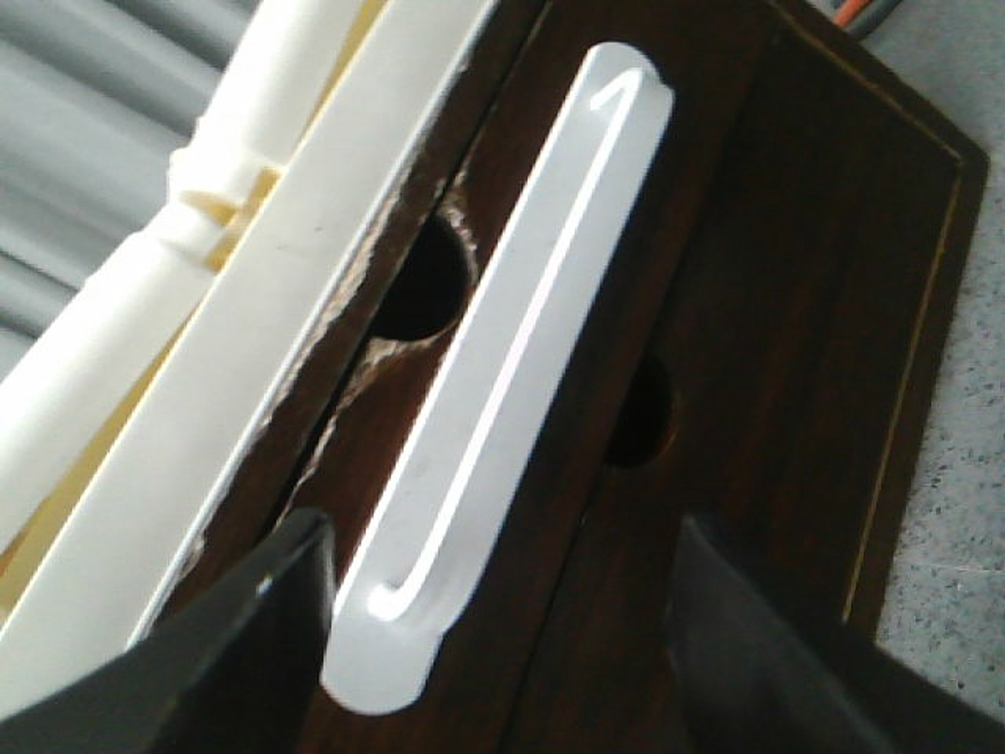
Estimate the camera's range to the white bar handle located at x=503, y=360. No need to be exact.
about 8 inches
